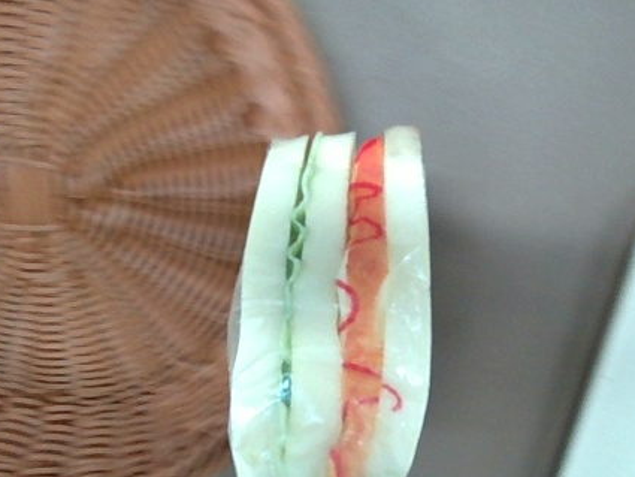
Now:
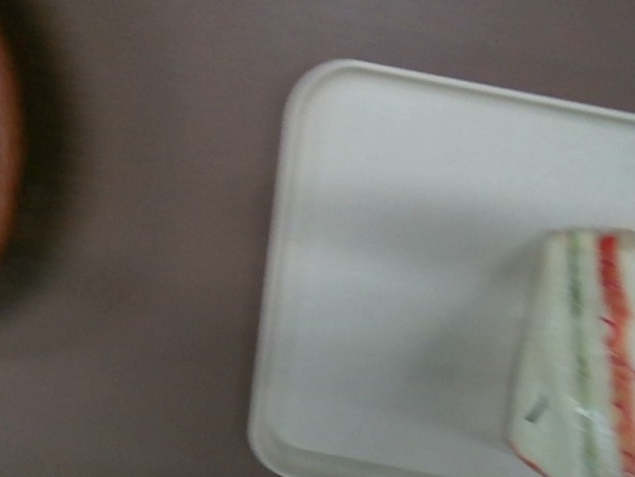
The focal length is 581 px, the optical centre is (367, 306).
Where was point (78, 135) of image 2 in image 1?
hidden
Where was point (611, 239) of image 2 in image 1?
out of view
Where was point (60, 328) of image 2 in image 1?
hidden
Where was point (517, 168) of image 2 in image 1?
out of view
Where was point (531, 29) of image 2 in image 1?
out of view
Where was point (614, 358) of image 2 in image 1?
out of view
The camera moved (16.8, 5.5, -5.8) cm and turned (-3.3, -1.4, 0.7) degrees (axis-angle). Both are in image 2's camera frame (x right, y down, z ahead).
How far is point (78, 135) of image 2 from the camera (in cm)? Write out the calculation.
Match in image 1: hidden, so can't triangulate
Depth by eye ≈ 33.2 cm
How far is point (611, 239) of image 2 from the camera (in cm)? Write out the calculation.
Match in image 1: out of view, so can't triangulate
Depth by eye ≈ 31.9 cm
